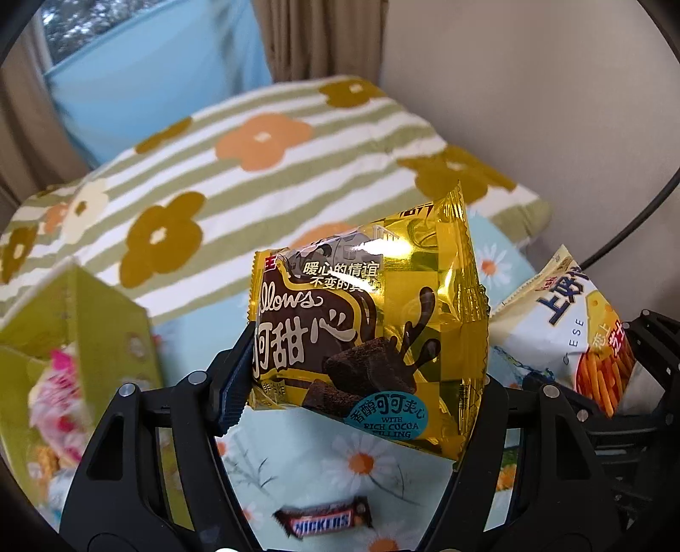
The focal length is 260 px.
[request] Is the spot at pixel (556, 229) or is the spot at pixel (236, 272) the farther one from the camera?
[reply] spot at pixel (556, 229)
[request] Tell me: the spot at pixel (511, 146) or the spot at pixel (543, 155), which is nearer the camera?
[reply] spot at pixel (543, 155)
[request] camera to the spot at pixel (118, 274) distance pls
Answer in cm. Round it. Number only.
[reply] 48
